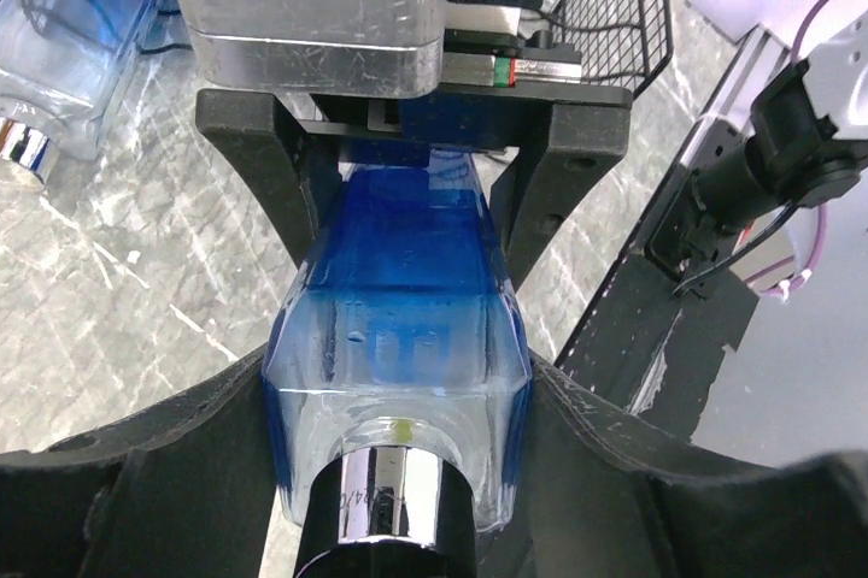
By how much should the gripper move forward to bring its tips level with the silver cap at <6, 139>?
129 mm

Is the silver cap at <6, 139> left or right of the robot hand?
left

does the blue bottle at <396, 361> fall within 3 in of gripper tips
yes

